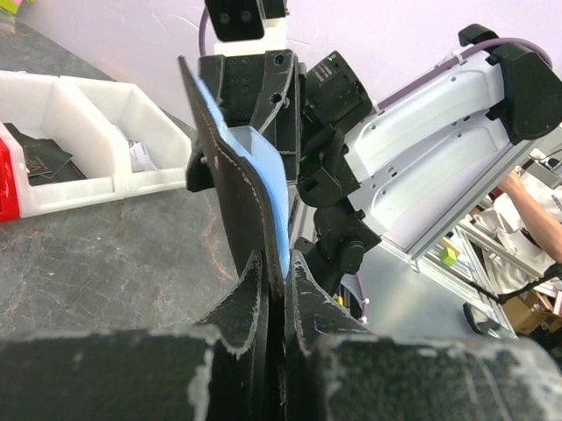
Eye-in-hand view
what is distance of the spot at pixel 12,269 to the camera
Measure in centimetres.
35.1
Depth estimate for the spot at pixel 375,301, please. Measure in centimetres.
64.7
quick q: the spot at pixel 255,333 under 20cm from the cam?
Yes.
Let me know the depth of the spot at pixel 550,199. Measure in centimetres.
132.2
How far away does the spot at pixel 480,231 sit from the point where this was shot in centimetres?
133.7
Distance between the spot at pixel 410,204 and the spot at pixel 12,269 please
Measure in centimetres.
43.7
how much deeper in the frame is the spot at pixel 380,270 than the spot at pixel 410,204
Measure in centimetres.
26.6
